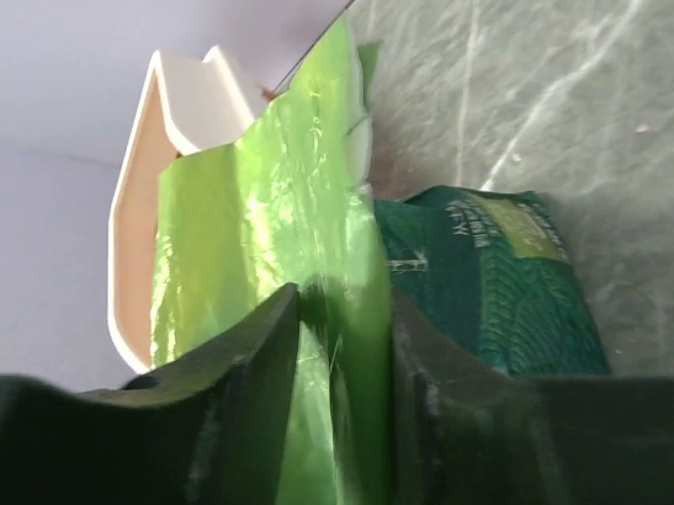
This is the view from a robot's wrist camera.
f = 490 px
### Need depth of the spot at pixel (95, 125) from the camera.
82.1 cm.

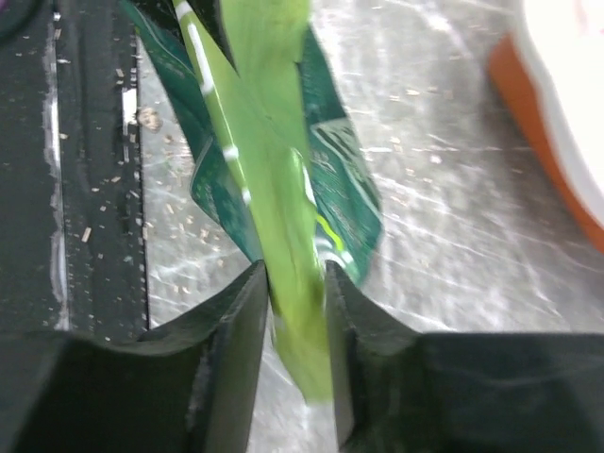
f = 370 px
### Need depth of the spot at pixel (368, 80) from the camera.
32.4 cm.

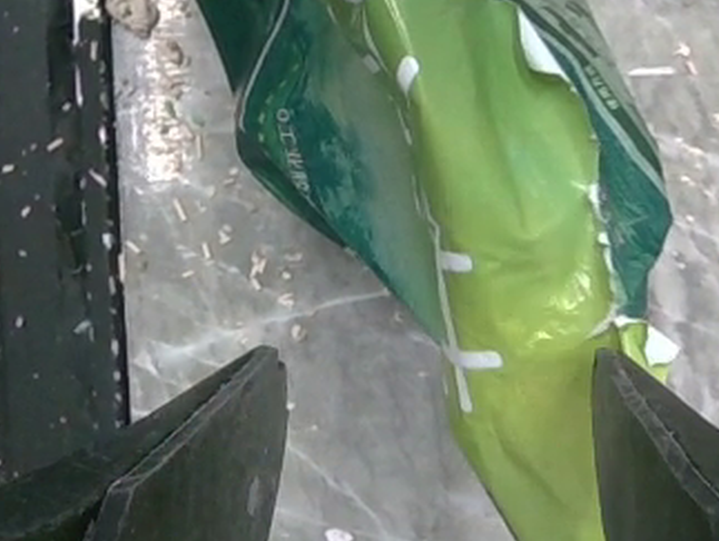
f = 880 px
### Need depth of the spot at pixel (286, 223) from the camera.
33.1 cm.

